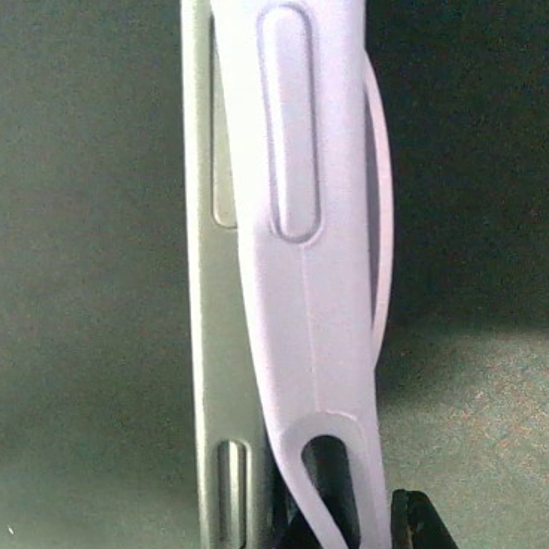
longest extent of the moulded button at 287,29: 0.022 meters
